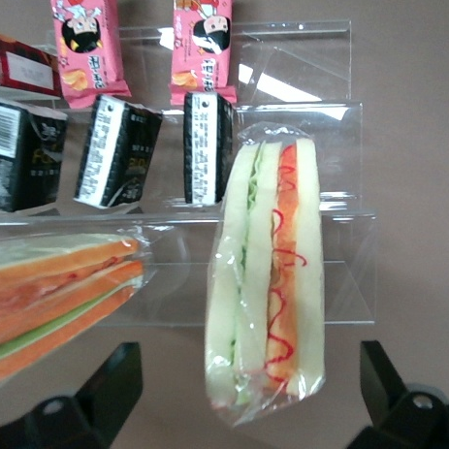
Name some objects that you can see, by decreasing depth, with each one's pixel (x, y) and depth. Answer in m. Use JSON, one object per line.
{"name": "black small box", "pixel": [119, 146], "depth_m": 0.249}
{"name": "black small box", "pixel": [208, 120], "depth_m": 0.243}
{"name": "wrapped white bread sandwich", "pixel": [265, 325], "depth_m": 0.160}

